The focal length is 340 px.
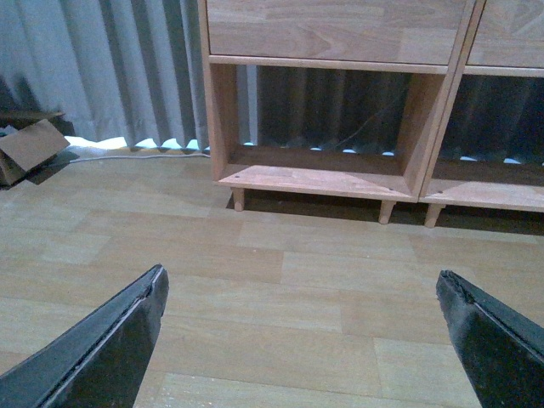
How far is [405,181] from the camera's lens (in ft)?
3.323

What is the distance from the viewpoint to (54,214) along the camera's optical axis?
1.041 m

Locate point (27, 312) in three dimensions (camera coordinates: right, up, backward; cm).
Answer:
(-53.2, -22.6, -73.2)

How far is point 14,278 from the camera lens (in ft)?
2.684

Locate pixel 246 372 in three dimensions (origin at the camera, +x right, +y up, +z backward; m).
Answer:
(-0.048, -0.310, -0.638)

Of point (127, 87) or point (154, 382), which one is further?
point (127, 87)

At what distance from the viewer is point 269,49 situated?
2.598 feet

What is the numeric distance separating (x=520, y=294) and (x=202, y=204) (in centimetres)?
89.7

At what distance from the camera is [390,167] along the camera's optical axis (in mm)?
1077

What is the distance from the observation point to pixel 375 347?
68.6 cm

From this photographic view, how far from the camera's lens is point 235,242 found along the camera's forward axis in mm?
950

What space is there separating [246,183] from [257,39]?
38.6cm

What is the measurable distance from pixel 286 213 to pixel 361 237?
240 mm

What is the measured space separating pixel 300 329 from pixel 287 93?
0.759 m

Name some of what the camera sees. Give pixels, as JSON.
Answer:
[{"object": "cardboard box", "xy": [30, 146]}]

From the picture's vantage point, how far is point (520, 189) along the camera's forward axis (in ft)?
3.197

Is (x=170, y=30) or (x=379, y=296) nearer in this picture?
(x=379, y=296)
